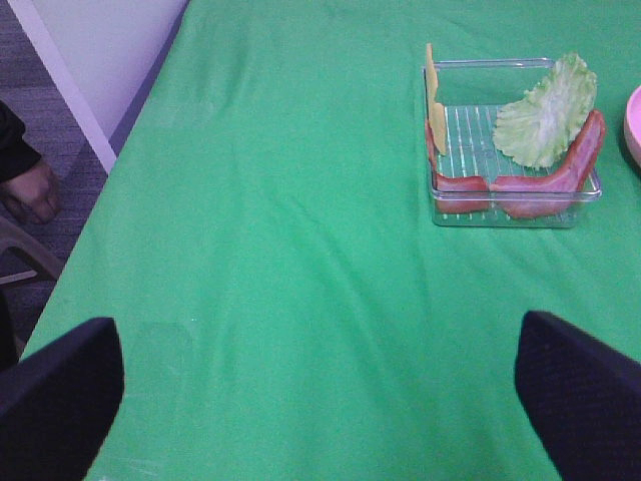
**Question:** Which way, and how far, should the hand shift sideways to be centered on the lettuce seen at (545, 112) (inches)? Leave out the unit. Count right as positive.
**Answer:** +8.8

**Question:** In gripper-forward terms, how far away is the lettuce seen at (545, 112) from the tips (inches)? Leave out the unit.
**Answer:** 14.9

